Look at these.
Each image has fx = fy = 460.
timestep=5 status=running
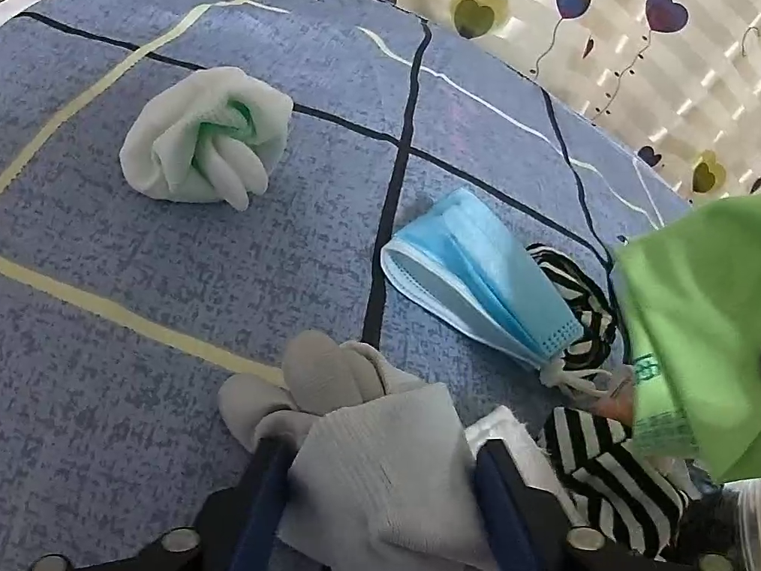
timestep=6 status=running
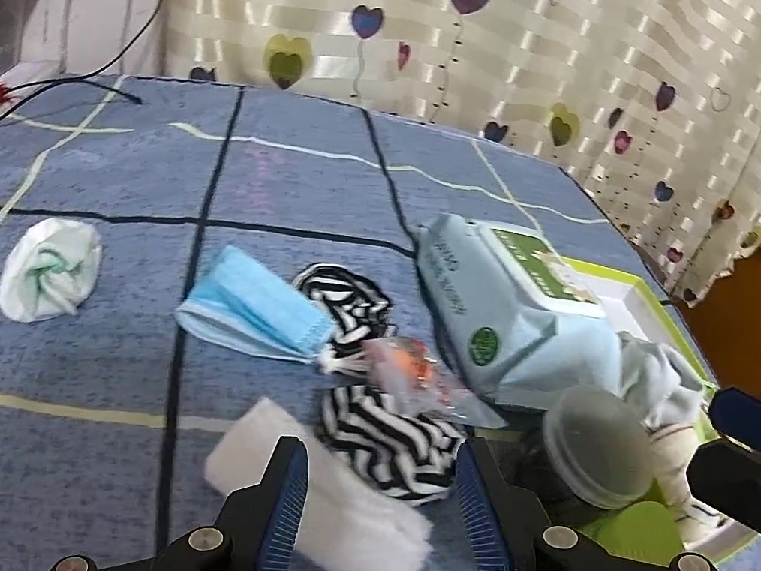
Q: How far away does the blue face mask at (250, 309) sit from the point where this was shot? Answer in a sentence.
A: From the lens, the blue face mask at (250, 309) is about 24.2 centimetres away.
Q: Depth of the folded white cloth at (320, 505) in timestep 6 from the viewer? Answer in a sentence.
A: The z-distance from the camera to the folded white cloth at (320, 505) in timestep 6 is 18.7 centimetres.
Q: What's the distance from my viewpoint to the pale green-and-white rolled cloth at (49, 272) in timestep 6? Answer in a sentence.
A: Judging by eye, the pale green-and-white rolled cloth at (49, 272) in timestep 6 is 19.6 centimetres from the camera.
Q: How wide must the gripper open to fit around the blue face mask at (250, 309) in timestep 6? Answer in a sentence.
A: The width of the blue face mask at (250, 309) in timestep 6 is 4.7 centimetres.
